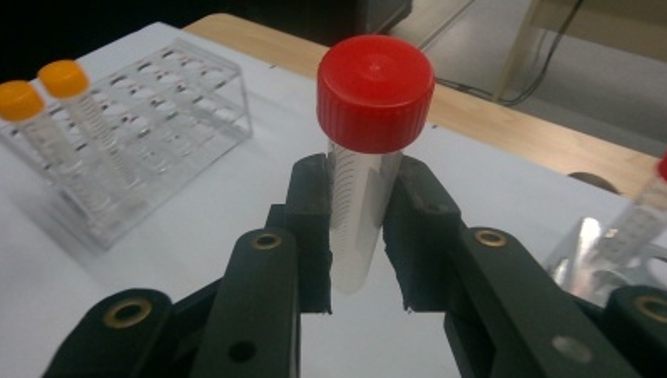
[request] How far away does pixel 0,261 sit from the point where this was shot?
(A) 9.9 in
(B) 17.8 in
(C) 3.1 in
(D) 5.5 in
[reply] (A) 9.9 in
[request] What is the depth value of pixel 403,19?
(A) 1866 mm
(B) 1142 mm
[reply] (A) 1866 mm
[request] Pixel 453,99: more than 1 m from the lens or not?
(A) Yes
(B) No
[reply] (B) No
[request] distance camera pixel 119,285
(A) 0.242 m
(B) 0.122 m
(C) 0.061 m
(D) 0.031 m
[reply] (A) 0.242 m
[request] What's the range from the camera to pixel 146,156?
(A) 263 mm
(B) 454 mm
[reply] (A) 263 mm
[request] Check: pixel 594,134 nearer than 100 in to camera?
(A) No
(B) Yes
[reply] (B) Yes
